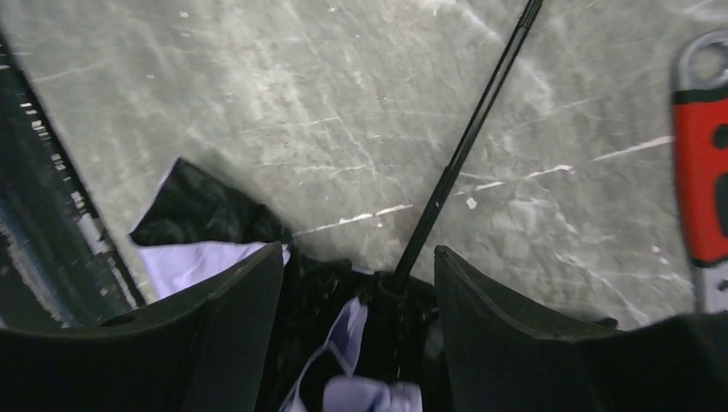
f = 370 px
Find the distance between the red-handled wrench seen at [704, 171] and the camera.
20.7 centimetres
In terms of distance to the camera, which is greater: the point at [231, 24] or the point at [93, 355]?
the point at [231, 24]
Depth to the point at [489, 395], please.
7.6 centimetres
Is the point at [93, 138] more than 20 centimetres from where the picture was taken? (Y/N)
Y
